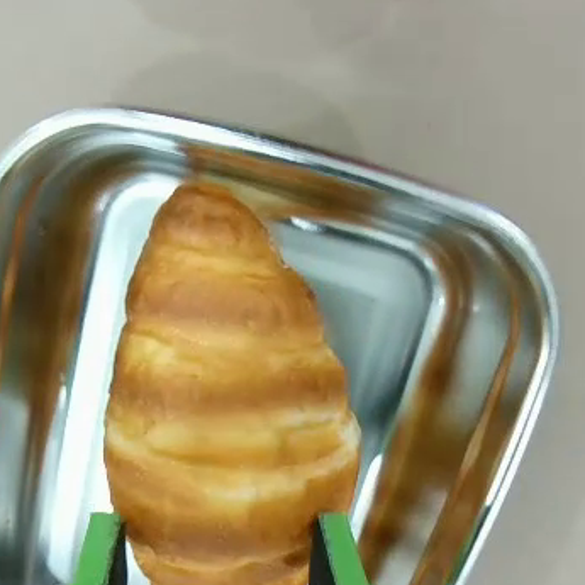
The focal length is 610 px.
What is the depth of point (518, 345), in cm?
12.5
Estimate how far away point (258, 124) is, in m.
0.16
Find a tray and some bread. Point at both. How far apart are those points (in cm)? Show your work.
Tray: at (434, 292), depth ≈ 16.5 cm
Bread: at (231, 424), depth ≈ 12.9 cm
Offset in the image plane ≈ 6.5 cm
Depth offset = 16.5 − 12.9 = 3.6 cm
Total distance = √(offset in the image plane² + depth offset²) = √(6.5² + 3.6²) = 7.4 cm
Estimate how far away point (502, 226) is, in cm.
10.6
